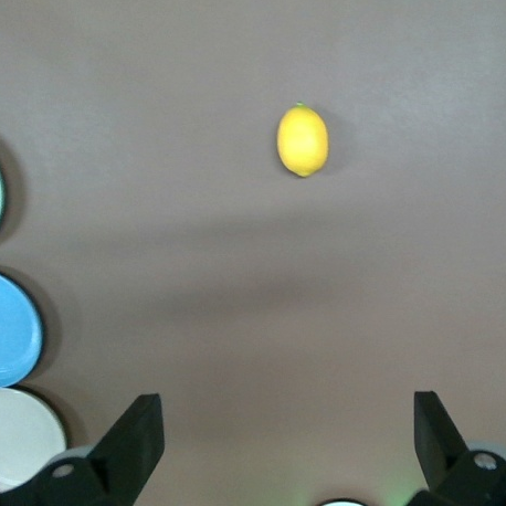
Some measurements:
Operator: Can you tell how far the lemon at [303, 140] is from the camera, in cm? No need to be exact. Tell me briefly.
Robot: From the lens, the lemon at [303, 140] is about 53 centimeters away.
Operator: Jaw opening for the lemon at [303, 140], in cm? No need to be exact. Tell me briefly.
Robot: A grasp on the lemon at [303, 140] requires a jaw opening of about 7 centimeters.
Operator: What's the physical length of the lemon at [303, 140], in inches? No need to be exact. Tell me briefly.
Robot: At full length, the lemon at [303, 140] measures close to 4 inches.
